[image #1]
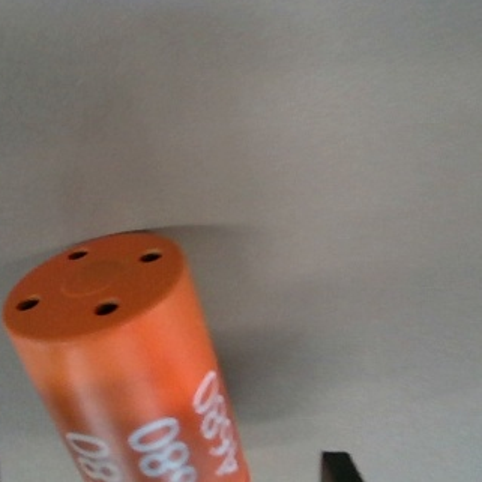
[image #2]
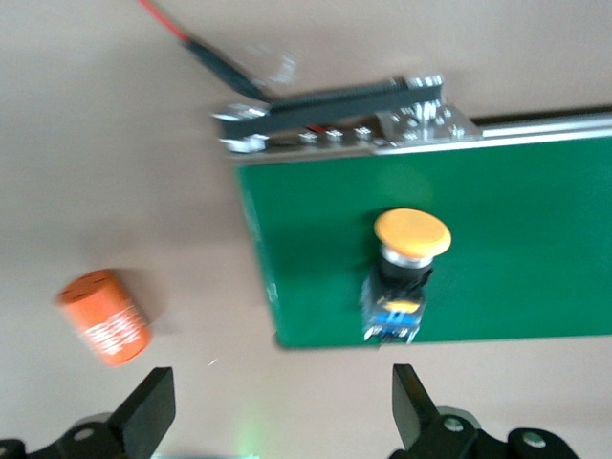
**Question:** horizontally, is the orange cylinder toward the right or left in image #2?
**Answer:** Left.

